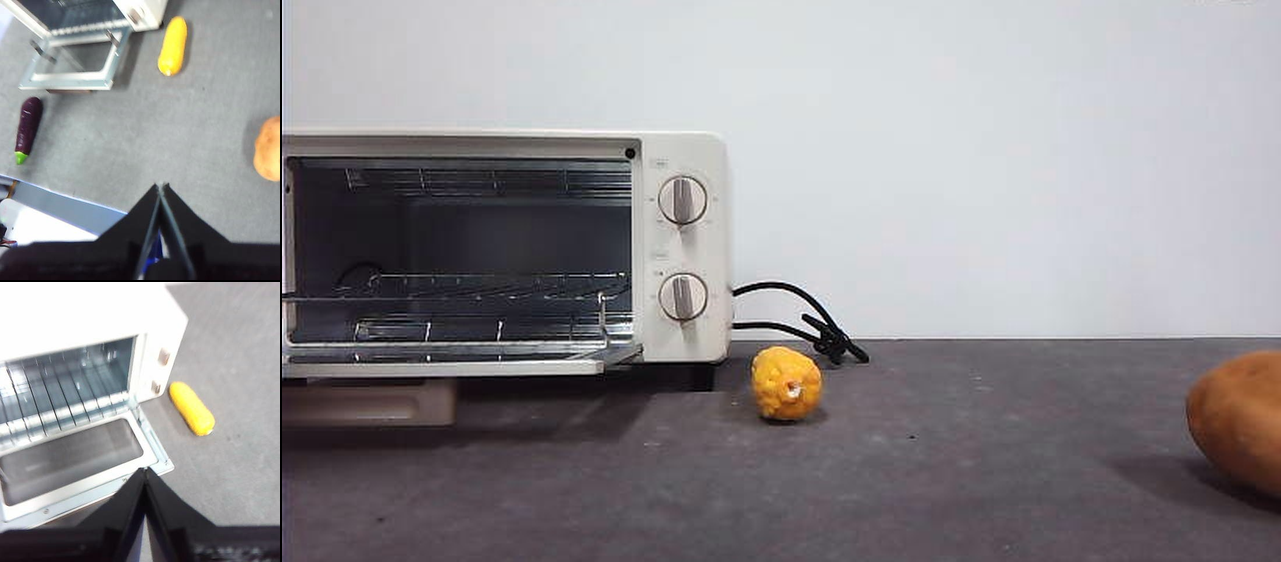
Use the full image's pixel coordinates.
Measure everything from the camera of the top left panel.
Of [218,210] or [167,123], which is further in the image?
[167,123]

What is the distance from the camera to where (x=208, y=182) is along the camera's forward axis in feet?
1.38

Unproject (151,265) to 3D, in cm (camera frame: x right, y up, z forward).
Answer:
(0.4, -4.1, 8.7)

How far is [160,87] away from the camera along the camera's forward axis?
53.2cm

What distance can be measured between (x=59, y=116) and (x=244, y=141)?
0.44m

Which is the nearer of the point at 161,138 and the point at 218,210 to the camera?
the point at 218,210

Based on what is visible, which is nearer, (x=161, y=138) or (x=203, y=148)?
(x=203, y=148)

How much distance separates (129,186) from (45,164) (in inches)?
9.25

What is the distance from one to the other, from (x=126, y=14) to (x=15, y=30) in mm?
535

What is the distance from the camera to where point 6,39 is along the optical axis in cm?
91.3

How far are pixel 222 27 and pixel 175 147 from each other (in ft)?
0.84

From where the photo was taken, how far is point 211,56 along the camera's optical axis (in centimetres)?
49.5

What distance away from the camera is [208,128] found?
0.45m

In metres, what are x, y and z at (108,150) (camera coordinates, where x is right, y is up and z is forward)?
(-0.063, -0.022, 0.544)

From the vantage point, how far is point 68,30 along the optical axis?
67.4cm

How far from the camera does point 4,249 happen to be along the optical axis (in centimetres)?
61.3

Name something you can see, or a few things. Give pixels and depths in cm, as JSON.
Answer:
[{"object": "purple eggplant", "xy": [28, 128], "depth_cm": 65.0}]

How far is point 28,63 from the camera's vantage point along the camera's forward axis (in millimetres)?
796
